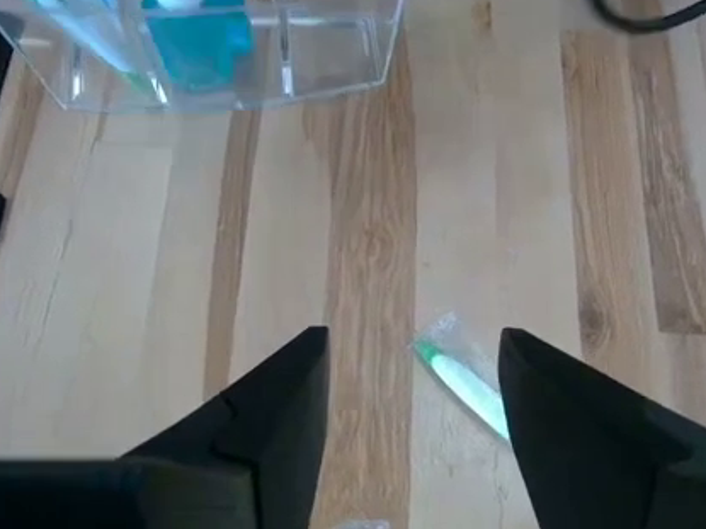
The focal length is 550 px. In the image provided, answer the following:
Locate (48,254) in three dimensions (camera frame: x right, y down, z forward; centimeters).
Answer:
(-15.3, -0.5, 27.9)

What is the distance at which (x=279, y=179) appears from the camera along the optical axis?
0.981ft

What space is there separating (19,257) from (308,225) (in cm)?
14.5

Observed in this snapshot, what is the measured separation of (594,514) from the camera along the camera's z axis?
0.230ft

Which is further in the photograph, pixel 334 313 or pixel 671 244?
pixel 671 244

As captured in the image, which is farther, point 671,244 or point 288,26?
point 288,26

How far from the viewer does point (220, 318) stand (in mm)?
275

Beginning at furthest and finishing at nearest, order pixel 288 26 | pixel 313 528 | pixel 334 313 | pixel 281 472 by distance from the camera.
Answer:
pixel 288 26 → pixel 334 313 → pixel 313 528 → pixel 281 472

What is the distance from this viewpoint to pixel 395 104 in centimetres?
31.7

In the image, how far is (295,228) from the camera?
0.956ft

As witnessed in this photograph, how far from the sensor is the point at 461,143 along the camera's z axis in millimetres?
313

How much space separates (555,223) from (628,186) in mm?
52

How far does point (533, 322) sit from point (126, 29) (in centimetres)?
24.4

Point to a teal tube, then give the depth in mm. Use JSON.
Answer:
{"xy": [184, 24], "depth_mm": 260}

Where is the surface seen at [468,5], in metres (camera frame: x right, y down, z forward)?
(0.072, -0.162, 0.341)

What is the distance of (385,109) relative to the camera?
316mm

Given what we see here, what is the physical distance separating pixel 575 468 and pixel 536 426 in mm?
12

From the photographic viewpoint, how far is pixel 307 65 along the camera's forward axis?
321mm
